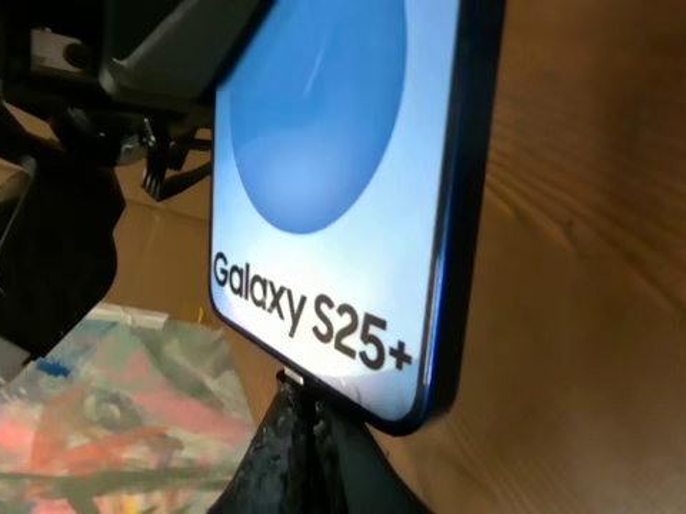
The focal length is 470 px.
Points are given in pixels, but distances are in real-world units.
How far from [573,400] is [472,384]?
85mm

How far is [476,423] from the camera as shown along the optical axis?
383mm

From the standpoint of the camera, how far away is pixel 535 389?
35.1 cm

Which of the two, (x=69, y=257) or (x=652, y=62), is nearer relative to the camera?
(x=69, y=257)

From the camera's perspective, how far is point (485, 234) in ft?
1.376

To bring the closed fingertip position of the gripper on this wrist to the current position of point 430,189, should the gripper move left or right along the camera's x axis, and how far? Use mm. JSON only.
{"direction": "right", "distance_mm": 21}

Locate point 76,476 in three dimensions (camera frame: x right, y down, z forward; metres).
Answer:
(-0.580, 0.479, 0.954)

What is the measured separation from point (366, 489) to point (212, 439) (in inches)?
43.84

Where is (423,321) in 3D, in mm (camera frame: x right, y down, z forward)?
(11, 9, 66)

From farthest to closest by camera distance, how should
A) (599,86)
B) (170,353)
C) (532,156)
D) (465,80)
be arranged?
(170,353), (532,156), (599,86), (465,80)

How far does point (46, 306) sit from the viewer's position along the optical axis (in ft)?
0.569

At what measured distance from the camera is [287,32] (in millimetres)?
83

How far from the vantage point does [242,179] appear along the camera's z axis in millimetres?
98

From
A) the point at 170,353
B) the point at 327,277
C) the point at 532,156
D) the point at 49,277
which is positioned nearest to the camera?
the point at 327,277

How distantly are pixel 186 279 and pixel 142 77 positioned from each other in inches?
30.60

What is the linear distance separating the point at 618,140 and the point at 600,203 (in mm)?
46

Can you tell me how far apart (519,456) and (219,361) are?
726mm

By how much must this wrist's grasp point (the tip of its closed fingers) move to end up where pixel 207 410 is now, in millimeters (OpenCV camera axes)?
(-292, 308, 915)

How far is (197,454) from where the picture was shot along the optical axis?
3.497ft

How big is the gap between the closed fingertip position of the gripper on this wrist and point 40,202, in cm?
13.5

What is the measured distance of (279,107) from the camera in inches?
3.42

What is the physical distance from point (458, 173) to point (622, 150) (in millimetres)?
336

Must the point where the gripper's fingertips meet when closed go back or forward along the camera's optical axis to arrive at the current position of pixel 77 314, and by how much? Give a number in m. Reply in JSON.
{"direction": "forward", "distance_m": 0.086}

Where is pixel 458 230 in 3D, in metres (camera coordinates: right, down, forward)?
(0.015, -0.004, 0.063)

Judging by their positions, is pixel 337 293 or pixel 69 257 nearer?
pixel 337 293

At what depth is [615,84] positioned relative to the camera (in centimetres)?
35.4

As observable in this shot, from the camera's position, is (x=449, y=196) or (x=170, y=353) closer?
(x=449, y=196)
